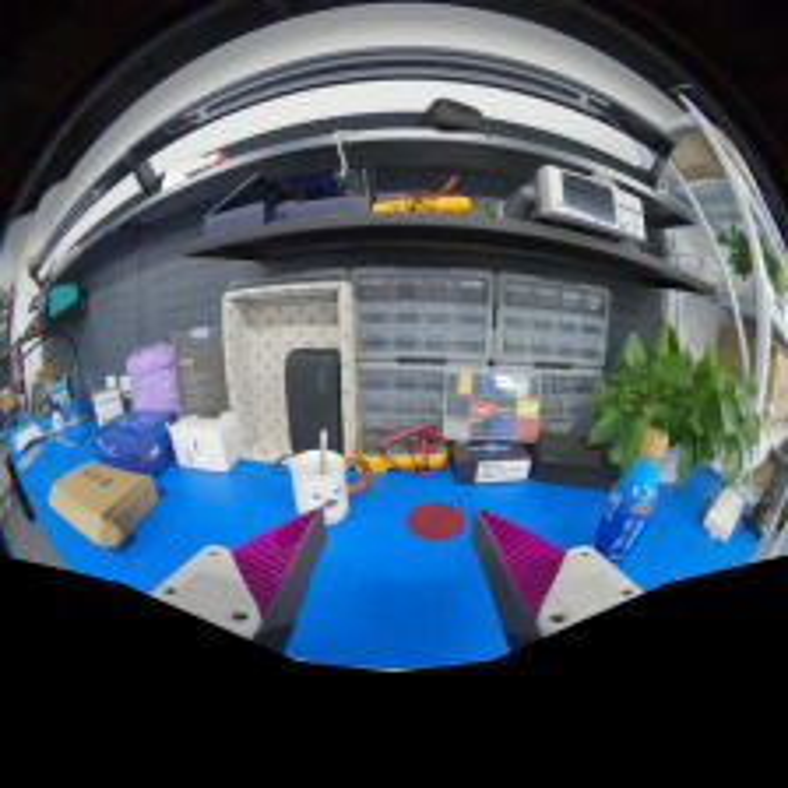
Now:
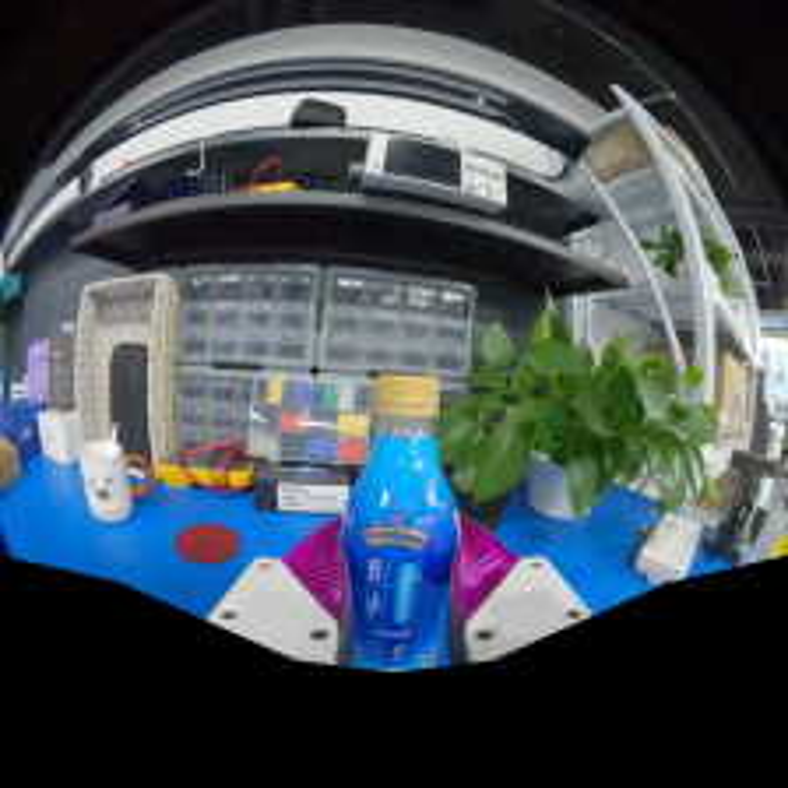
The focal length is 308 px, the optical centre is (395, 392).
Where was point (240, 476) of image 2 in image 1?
[439, 458]
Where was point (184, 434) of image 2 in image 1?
[367, 423]
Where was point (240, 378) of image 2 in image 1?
[425, 371]
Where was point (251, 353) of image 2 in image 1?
[434, 349]
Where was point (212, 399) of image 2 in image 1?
[396, 390]
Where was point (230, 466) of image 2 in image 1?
[427, 450]
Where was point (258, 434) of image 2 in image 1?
[451, 421]
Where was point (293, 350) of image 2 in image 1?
[474, 346]
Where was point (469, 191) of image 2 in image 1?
[621, 228]
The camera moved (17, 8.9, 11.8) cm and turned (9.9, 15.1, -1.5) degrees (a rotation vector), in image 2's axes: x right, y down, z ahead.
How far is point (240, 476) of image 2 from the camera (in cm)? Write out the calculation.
Same point in image 1: (439, 458)
Lens distortion: too large to triangulate
Depth ≈ 42.2 cm
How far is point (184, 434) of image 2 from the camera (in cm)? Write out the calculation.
Same point in image 1: (367, 423)
Lens distortion: too large to triangulate
Depth ≈ 48.2 cm
